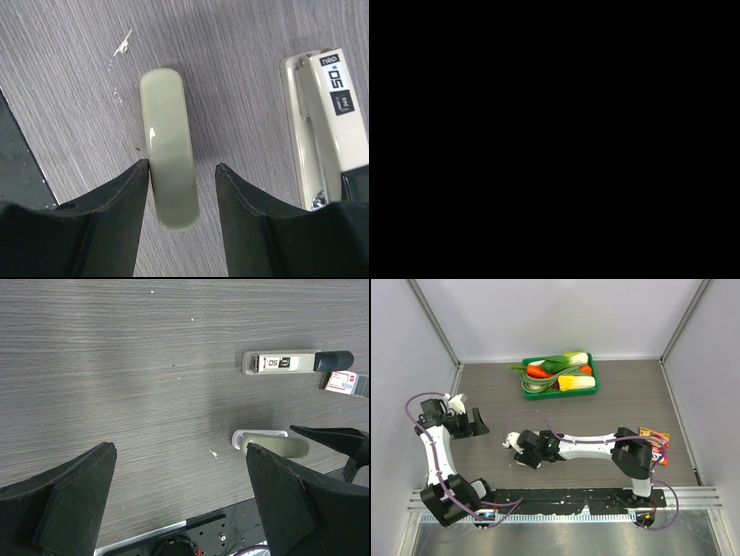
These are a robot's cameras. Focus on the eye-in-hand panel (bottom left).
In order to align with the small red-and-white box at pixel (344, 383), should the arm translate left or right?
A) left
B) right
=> B) right
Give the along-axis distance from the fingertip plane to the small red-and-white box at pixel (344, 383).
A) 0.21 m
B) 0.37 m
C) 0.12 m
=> A) 0.21 m
